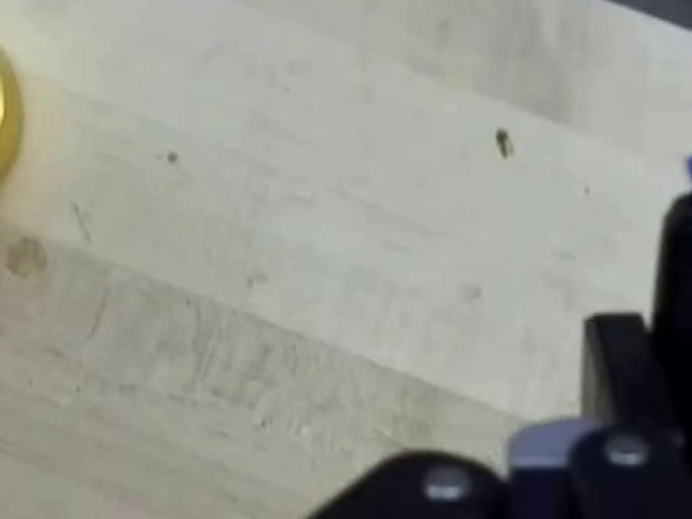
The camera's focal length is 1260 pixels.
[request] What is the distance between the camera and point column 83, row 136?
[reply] Approx. 41.3 centimetres.
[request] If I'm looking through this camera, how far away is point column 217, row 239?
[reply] Approx. 40.6 centimetres.
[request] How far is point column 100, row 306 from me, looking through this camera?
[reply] Approx. 40.6 centimetres.
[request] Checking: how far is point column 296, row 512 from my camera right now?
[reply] Approx. 39.4 centimetres.
